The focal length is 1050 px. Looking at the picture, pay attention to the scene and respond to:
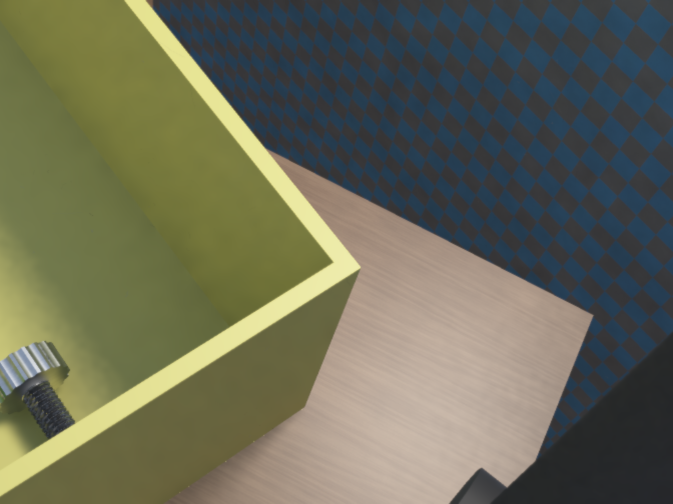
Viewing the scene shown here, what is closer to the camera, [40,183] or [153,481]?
[153,481]

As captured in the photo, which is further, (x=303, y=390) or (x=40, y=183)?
(x=40, y=183)

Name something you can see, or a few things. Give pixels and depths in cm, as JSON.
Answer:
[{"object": "bolt", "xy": [32, 386], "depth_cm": 51.3}]

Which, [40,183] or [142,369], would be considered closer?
[142,369]

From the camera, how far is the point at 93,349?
1.818ft

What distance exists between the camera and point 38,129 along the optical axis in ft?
1.996

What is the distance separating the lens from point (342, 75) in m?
1.119

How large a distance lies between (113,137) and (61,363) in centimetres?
12.7

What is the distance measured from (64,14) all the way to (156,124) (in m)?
0.083

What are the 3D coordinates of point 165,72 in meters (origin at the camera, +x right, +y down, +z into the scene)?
(-0.073, -0.077, 0.455)

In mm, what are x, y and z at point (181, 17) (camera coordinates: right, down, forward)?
(-197, -299, 1348)

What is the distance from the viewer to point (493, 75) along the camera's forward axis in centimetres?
91.9

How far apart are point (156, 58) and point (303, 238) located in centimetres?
10.6

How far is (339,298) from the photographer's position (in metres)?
0.427

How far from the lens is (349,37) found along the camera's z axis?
42.02 inches

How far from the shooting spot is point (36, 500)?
1.254ft

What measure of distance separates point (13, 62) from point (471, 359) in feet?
1.047

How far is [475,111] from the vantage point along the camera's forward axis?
38.16 inches
